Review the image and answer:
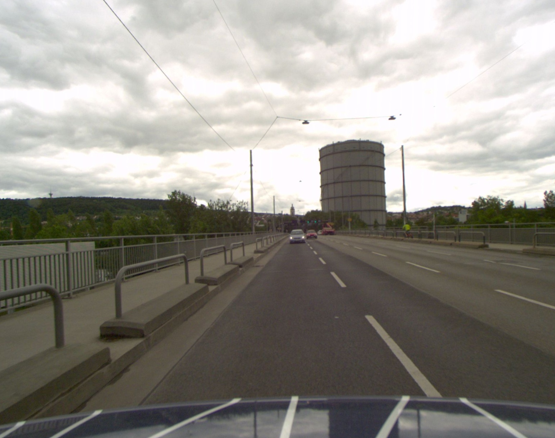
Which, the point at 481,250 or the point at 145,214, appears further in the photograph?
the point at 145,214

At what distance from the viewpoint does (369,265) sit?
13693 millimetres

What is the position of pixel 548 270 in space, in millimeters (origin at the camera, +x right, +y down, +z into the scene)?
(9171, 1729, 10533)

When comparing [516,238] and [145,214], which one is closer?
[516,238]

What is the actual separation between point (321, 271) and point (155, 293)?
647cm

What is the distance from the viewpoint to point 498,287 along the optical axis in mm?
8067

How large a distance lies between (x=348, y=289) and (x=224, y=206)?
3351 centimetres

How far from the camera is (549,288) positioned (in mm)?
7625

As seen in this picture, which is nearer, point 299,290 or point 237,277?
point 299,290

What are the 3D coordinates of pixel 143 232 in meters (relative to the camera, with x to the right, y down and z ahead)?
(-17.55, 1.81, 44.37)

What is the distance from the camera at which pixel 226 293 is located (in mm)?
8871

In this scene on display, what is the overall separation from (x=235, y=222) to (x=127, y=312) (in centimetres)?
3572

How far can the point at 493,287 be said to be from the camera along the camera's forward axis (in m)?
8.13

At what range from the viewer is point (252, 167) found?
43.3 meters

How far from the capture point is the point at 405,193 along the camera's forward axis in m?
41.8

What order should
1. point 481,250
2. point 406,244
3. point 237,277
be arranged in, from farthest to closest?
point 406,244 > point 481,250 > point 237,277

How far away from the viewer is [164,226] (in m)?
42.4

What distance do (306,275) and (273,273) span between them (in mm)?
1482

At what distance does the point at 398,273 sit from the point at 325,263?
4.54m

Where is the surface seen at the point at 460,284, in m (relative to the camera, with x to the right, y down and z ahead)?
(4.99, 1.77, 8.59)

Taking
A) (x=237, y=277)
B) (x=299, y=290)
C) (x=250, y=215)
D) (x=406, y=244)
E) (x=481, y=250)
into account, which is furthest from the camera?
(x=250, y=215)

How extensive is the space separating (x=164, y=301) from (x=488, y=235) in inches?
921

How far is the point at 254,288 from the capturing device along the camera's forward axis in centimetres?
945
